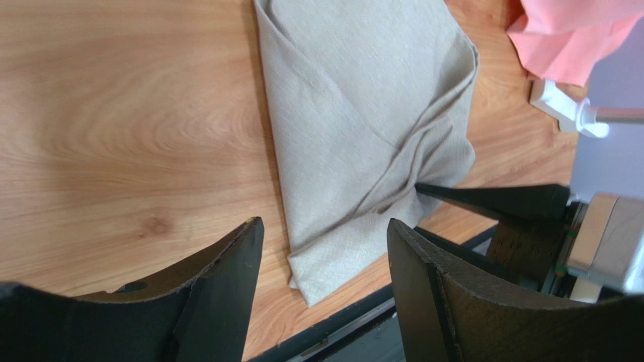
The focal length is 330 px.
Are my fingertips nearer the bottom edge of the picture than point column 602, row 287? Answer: No.
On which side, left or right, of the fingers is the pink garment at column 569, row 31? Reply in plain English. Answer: With the gripper as reference, the pink garment at column 569, row 31 sits to the right.
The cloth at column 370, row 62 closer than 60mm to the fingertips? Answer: No
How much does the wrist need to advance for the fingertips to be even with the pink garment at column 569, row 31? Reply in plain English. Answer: Along the tool axis, the pink garment at column 569, row 31 sits beyond the tool tip by 306mm.
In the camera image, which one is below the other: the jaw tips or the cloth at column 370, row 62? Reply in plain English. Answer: The jaw tips appear below the cloth at column 370, row 62 in the camera image.
